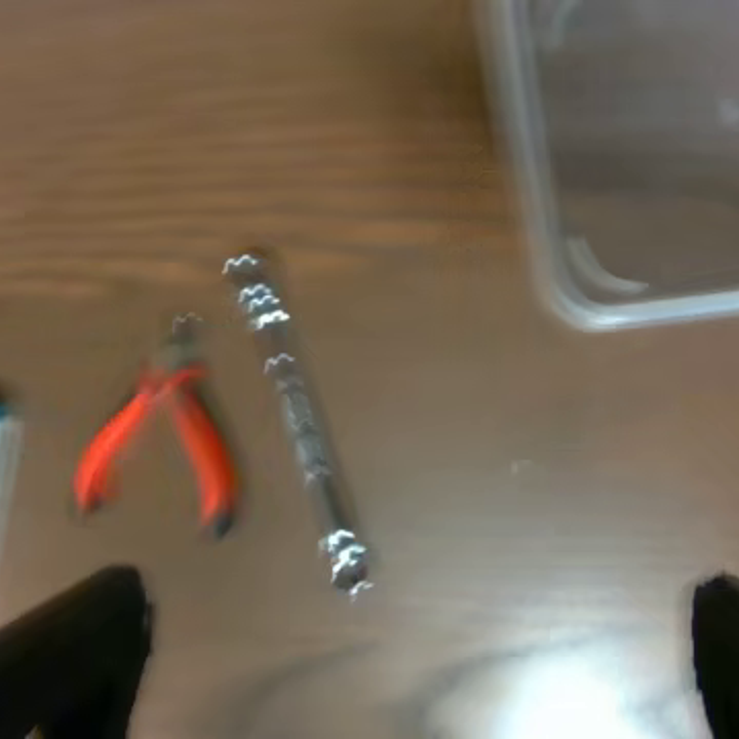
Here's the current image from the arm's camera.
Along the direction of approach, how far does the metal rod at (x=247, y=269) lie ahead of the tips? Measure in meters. 0.243
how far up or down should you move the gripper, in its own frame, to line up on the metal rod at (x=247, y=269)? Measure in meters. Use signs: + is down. 0.027
